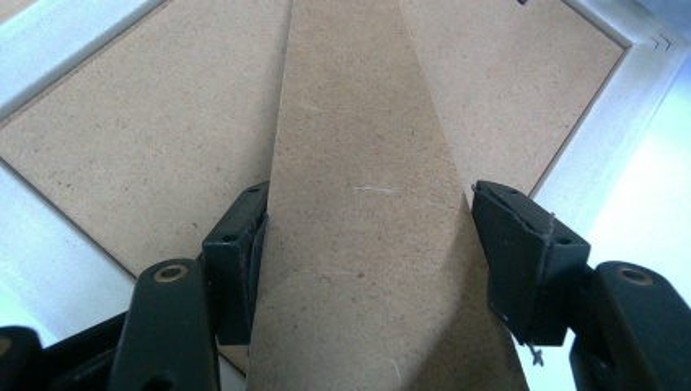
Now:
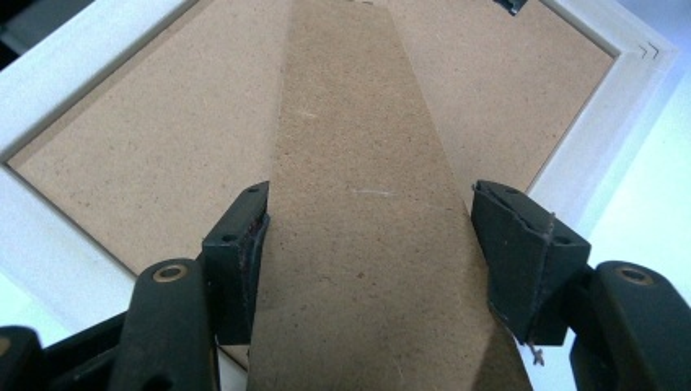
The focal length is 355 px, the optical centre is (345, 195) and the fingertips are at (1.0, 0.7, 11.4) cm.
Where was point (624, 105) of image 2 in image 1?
[638, 95]
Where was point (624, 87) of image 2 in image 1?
[638, 77]
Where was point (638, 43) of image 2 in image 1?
[649, 35]
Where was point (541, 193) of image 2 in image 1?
[556, 183]
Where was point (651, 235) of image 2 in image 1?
[656, 236]
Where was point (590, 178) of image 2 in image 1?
[606, 169]
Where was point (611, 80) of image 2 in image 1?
[624, 71]
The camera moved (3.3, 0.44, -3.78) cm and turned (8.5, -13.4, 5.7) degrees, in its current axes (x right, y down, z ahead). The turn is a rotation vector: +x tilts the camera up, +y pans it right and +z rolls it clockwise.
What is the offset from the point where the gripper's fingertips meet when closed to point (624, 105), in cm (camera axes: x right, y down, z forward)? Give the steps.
Match in image 1: (638, 95)
Lens distortion: small
Without the rotation = (638, 95) rotated by (-8.5, 13.4, -5.7) degrees = (783, 92)
Disparity in x = 783 - 624 = 159 px
Pixels from centre = 783 - 345 = 438 px
Depth = (focal length × move right - pixels from centre × move ahead) / disparity = (355 × 3.3 - 438 × (-3.78)) / 159 = (1171.5 - (-1655.64)) / 159 = 2827.14 / 159 = 17.8 cm
Right of the camera ≈ 14.2 cm
Down from the camera ≈ -4.6 cm
From the fingertips = (right, down, depth) - fingertips = (14.2, -4.6, 17.8) - (1.0, 0.7, 11.4) = (13.2, -5.3, 6.4) cm
Between the fingers? no
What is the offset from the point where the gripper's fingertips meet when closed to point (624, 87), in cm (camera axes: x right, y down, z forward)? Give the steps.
Match in image 1: (638, 77)
Lens distortion: small
Without the rotation = (638, 77) rotated by (-8.5, 13.4, -5.7) degrees = (777, 72)
Disparity in x = 777 - 624 = 153 px
Pixels from centre = 777 - 345 = 432 px
Depth = (focal length × move right - pixels from centre × move ahead) / disparity = (355 × 3.3 - 432 × (-3.78)) / 153 = (1171.5 - (-1632.96)) / 153 = 2804.46 / 153 = 18.3 cm
Right of the camera ≈ 14.6 cm
Down from the camera ≈ -5.7 cm
From the fingertips = (right, down, depth) - fingertips = (14.6, -5.7, 18.3) - (1.0, 0.7, 11.4) = (13.6, -6.4, 6.9) cm
Between the fingers? no
